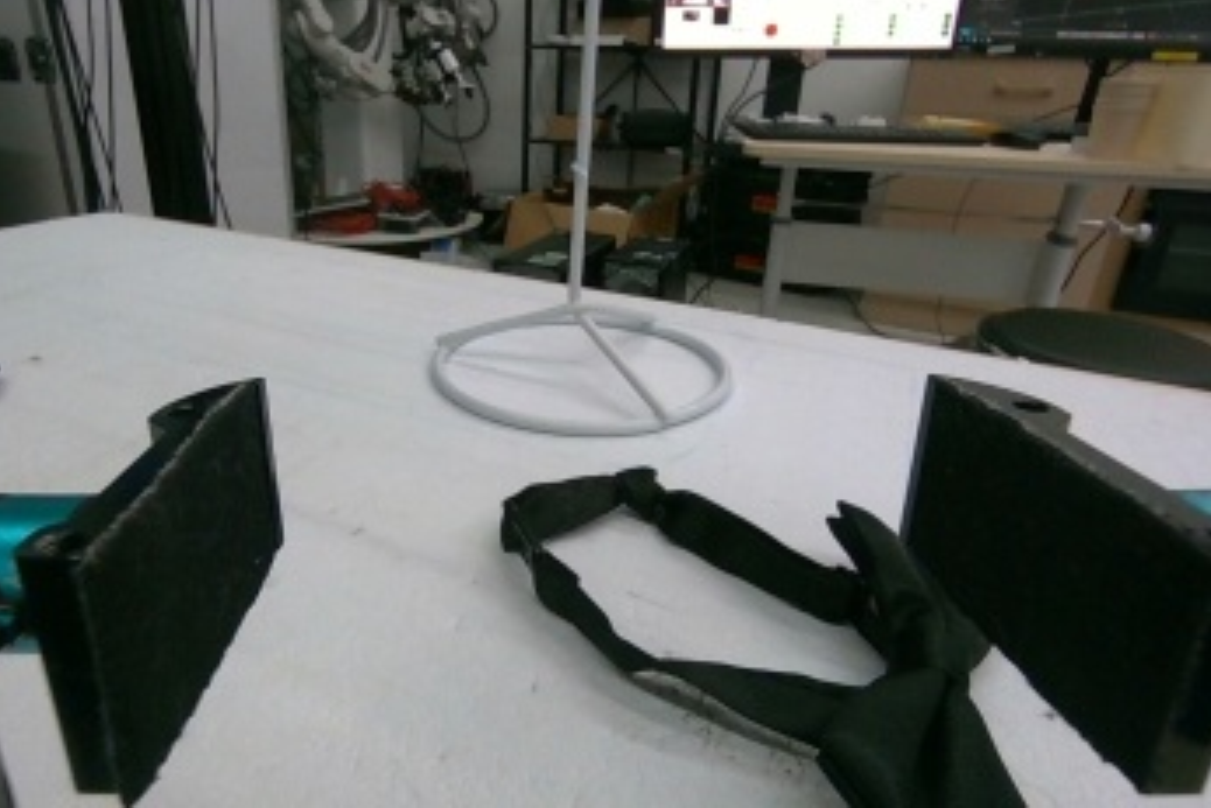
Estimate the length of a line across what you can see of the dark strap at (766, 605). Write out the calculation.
Real size ≈ 12.4 cm
Endpoints: (554, 483), (985, 731)
Size in pixels = √((985 - 554)² + (731 - 483)²) = 497 px
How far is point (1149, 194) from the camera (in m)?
1.943
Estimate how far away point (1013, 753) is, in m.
0.162
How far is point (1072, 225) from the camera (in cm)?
157.4
